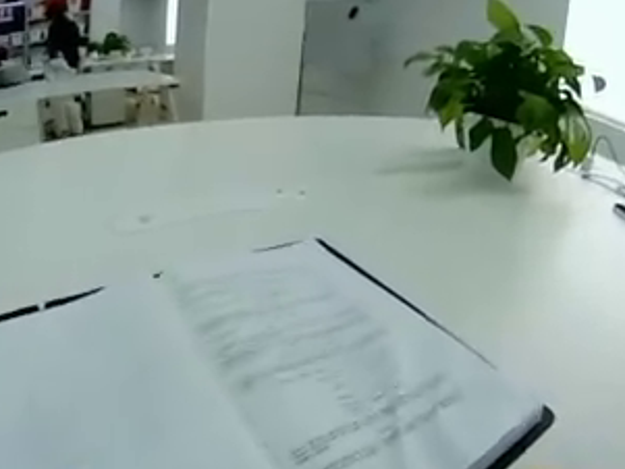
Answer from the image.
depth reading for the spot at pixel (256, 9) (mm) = 2651
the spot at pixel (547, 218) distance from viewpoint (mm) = 683
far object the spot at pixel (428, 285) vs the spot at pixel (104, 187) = spot at pixel (104, 187)
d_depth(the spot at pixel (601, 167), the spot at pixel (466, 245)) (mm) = 795
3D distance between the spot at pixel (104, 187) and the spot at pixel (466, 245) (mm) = 523
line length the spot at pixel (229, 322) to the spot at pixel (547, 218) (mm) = 597
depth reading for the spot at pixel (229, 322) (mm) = 332
